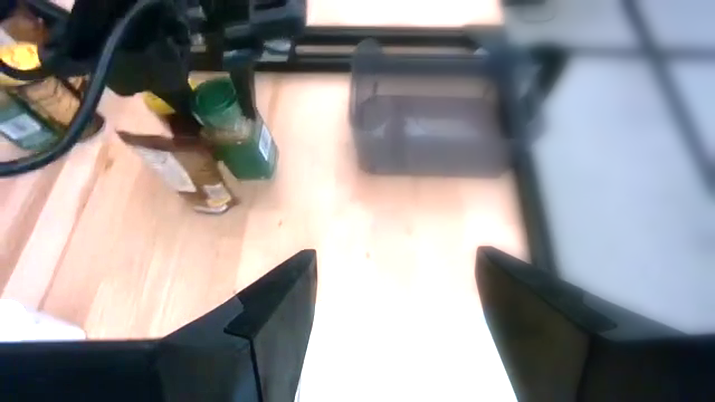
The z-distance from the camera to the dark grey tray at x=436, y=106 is four hundred seventy-three millimetres.
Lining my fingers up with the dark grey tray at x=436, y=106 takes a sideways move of eighty-seven millimetres to the right.
